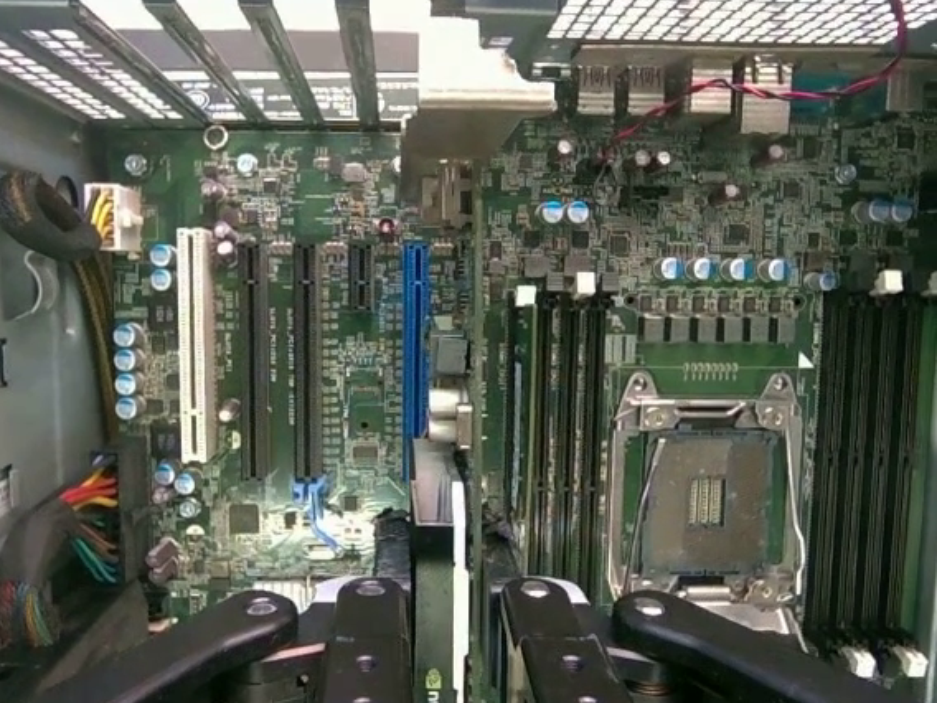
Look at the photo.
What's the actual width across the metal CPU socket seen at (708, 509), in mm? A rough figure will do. about 52 millimetres
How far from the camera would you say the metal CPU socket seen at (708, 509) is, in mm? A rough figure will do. about 256 millimetres
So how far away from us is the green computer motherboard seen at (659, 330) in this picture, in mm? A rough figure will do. about 249 millimetres
